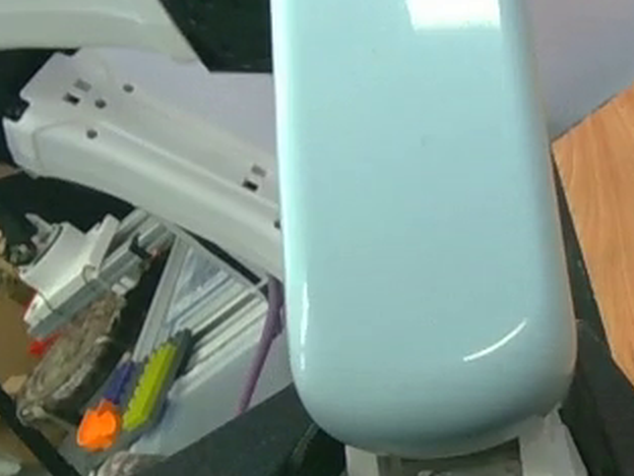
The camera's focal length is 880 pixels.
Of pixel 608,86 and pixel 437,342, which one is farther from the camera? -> pixel 608,86
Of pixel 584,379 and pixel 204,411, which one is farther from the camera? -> pixel 204,411
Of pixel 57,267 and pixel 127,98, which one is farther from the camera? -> pixel 57,267
